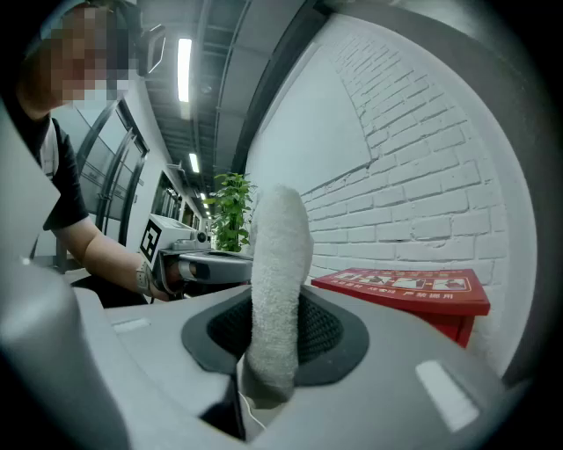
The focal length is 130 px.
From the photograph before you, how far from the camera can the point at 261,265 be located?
8.6 cm

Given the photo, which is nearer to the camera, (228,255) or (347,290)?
(228,255)

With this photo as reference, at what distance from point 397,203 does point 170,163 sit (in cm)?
540.9

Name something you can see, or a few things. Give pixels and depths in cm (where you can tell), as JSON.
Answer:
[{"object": "cloth", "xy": [280, 264], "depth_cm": 8.5}, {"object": "box", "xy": [413, 286]}]

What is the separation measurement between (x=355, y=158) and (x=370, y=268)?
46.3cm

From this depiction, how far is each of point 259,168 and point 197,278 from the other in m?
2.10

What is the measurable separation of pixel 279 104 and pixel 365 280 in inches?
88.69

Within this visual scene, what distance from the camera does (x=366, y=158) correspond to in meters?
0.46

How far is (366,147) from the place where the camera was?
18.14 inches

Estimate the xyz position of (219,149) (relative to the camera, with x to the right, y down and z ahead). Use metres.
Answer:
(-1.585, -1.854, 3.033)

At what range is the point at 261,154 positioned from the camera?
1989 millimetres

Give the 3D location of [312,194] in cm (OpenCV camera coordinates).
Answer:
(19.5, -15.9, 77.8)

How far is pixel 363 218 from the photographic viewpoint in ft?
1.54

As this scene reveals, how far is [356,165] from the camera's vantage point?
1.668ft

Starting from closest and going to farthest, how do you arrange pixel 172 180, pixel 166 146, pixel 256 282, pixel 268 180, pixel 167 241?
pixel 256 282 < pixel 167 241 < pixel 268 180 < pixel 166 146 < pixel 172 180

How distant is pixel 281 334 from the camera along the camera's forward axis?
6.7cm

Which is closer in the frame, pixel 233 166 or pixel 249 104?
pixel 249 104

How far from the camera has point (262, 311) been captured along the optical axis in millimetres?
72
